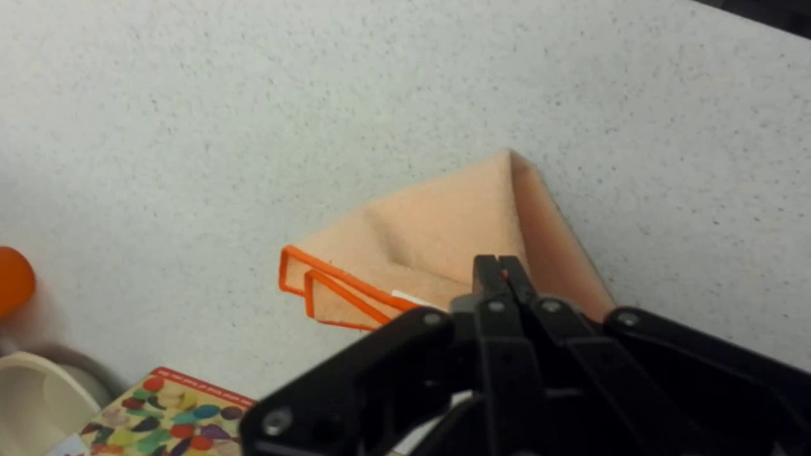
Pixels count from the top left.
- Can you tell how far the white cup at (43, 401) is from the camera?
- Approx. 454 mm.
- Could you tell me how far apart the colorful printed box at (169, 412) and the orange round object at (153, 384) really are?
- Approx. 39 mm.
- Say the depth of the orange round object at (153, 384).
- Approx. 385 mm.
